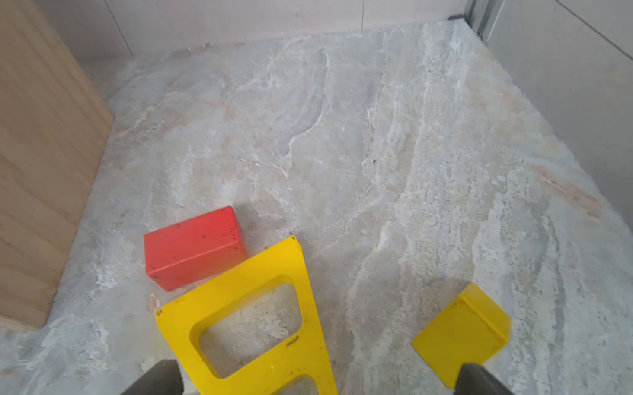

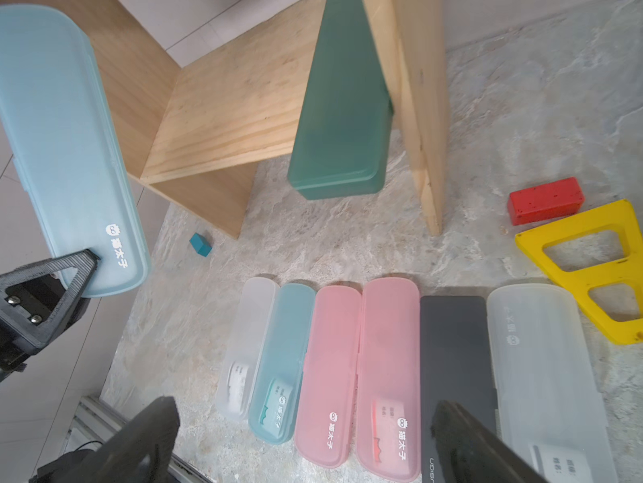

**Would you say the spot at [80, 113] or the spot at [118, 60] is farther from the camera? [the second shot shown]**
the spot at [118, 60]

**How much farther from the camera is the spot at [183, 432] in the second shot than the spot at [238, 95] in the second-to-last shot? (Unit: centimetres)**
15.1 centimeters

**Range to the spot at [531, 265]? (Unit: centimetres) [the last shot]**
32.9 centimeters

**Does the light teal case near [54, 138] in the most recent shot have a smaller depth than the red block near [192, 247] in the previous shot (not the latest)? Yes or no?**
no

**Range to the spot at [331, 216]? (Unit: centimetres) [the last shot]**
48.3 centimeters

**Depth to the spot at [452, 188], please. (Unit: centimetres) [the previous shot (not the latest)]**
23.6 centimeters

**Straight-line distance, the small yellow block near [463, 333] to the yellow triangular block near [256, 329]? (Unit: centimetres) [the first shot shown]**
12.1 centimeters

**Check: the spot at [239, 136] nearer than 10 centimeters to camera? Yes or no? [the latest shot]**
no

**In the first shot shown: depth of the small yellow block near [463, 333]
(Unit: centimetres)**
15.5 centimeters

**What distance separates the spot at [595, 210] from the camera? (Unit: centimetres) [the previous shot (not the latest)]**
21.9 centimeters

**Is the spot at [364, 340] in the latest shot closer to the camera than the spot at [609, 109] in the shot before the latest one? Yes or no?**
no

